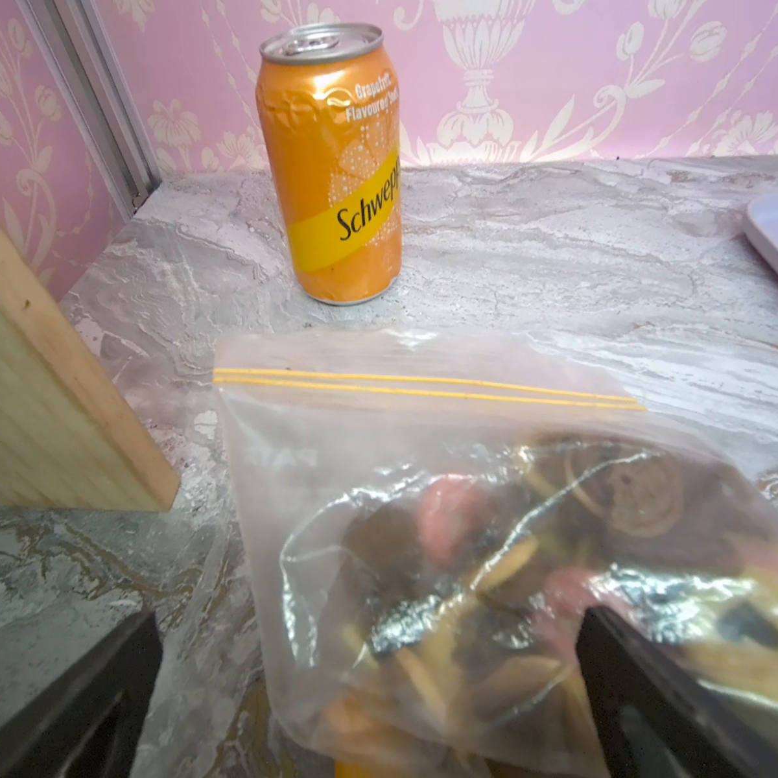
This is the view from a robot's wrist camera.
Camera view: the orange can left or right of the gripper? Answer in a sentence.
Relative to my fingers, the orange can is on my left.

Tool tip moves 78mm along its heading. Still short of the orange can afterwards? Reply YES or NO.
YES

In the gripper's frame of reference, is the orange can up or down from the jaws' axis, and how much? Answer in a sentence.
In the gripper's frame, the orange can sits relative to its pointing line, up or down, at 80mm up.

